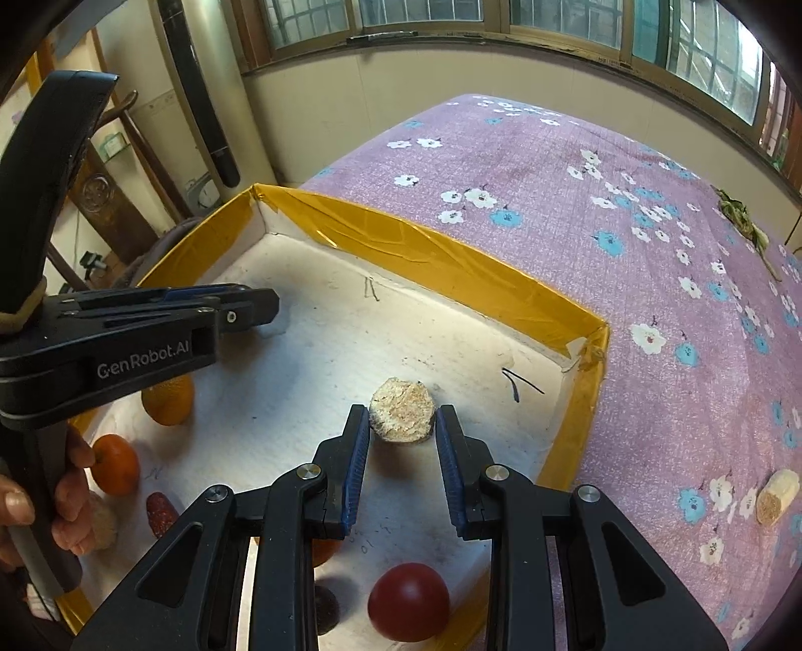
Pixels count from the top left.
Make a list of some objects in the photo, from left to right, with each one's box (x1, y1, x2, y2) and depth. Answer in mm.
white yellow-edged box: [81, 185, 609, 651], 169 mm
beige cylindrical root piece: [369, 377, 435, 443], 120 mm

